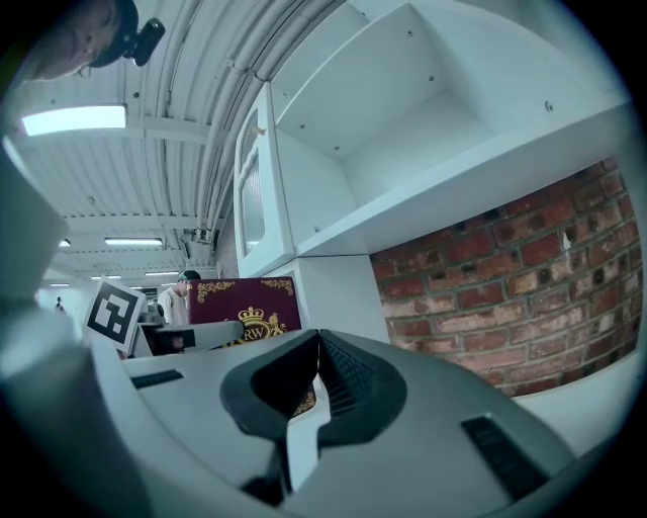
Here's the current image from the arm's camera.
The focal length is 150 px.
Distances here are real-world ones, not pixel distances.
Between the spot at (394, 125) and the spot at (295, 255), the distance is 0.425 m.
Looking through the camera, the spot at (295, 255) is about 0.230 m away.
Given the spot at (244, 322) and the spot at (306, 184), the farther one from the lens is the spot at (306, 184).
Seen from the camera, the spot at (318, 139) lies at a depth of 0.347 m.
The distance between the camera and the spot at (394, 125) comes out to 0.310 m.
Of the spot at (315, 180) and the spot at (396, 225), the more remote from the camera is the spot at (315, 180).
